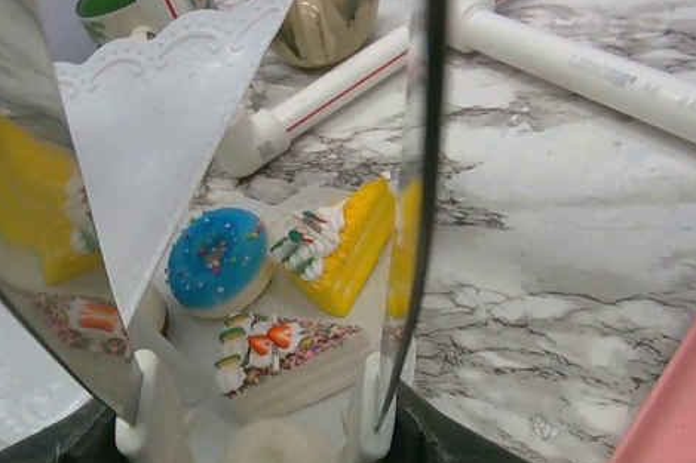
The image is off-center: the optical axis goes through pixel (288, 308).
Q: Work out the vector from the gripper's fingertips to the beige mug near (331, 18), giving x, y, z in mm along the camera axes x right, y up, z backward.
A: (38, 232, -275)
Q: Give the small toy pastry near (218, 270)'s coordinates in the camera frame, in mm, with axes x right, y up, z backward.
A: (-37, 20, -316)
